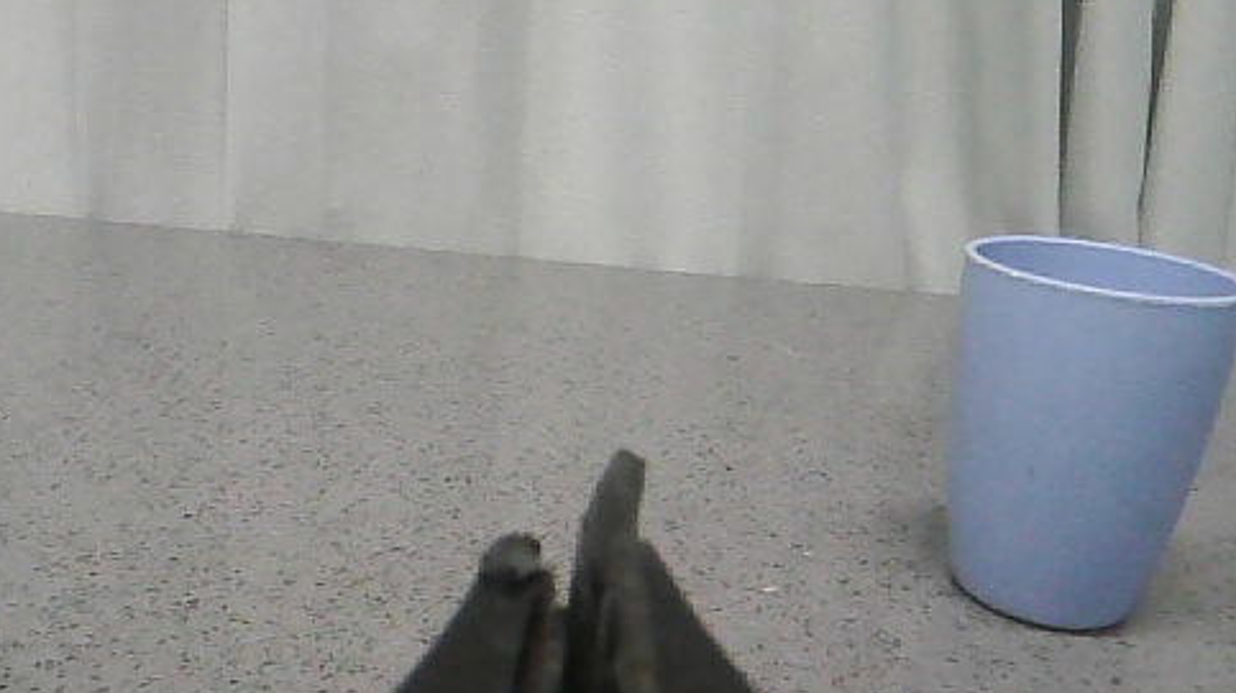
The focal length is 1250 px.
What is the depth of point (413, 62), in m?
0.754
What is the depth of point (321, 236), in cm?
78.7
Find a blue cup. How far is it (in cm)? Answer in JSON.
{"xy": [1099, 349], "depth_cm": 33.7}
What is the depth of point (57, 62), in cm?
75.1
